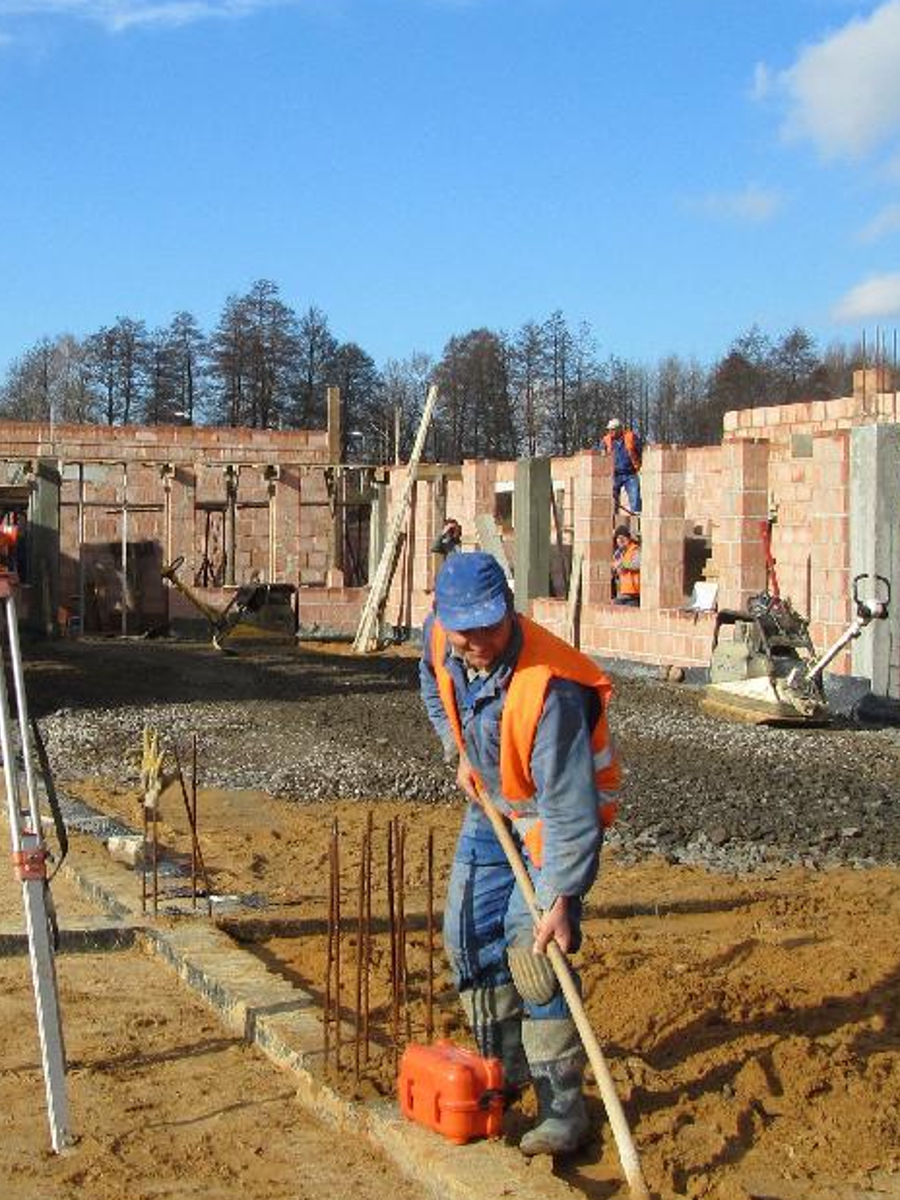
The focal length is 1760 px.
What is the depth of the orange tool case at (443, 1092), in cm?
469.5
